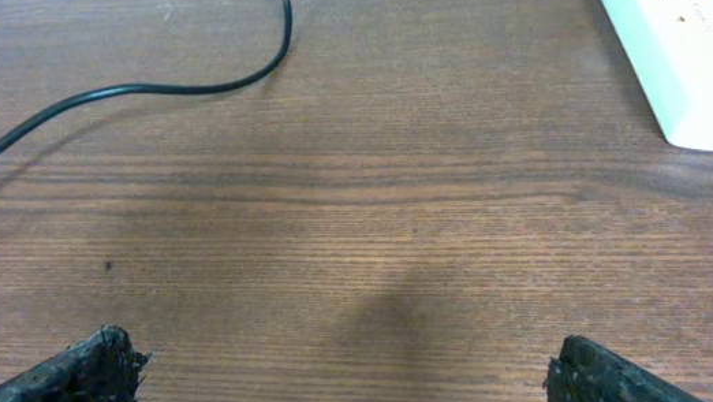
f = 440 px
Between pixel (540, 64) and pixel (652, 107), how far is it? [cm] about 5.7 cm
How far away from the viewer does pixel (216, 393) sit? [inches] about 6.2 in
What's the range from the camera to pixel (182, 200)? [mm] about 207 mm
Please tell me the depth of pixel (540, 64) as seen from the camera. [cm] about 23.4 cm
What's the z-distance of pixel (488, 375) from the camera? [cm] about 15.1 cm
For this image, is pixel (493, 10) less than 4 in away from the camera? no
